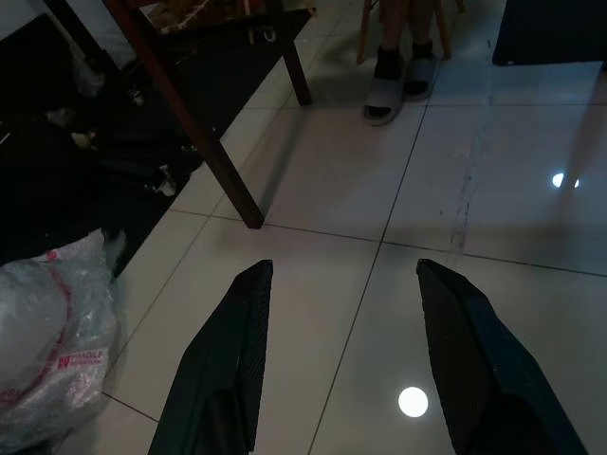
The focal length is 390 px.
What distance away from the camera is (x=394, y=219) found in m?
0.937

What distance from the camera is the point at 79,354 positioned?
92.8 cm

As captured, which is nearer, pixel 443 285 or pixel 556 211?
pixel 443 285

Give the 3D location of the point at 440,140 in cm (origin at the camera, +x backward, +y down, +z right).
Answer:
(-105.3, -22.9, 38.4)

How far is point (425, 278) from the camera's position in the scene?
0.352 feet

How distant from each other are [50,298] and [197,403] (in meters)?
1.035

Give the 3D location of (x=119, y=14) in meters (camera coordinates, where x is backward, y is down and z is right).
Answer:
(-0.658, -0.358, -0.309)

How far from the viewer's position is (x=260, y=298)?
3.63 inches

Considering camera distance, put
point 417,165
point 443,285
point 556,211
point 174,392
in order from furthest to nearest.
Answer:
point 417,165 → point 556,211 → point 443,285 → point 174,392

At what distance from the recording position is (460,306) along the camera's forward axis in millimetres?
82

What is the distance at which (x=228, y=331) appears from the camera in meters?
0.077

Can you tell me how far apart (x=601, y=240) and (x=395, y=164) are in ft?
1.600

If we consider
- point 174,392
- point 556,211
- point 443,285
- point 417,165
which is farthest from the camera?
point 417,165

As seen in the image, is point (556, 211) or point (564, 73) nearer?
point (556, 211)

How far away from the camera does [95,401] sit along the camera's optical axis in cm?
88.0

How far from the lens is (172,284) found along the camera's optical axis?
1.034 meters

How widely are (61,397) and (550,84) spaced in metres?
1.466

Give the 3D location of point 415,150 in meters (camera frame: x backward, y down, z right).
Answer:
(-1.060, -0.204, 0.318)

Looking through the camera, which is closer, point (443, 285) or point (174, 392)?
point (174, 392)

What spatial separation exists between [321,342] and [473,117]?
29.61 inches

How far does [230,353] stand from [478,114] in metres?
1.172

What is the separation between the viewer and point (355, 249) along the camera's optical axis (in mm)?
915

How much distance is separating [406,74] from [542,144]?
1.528 feet
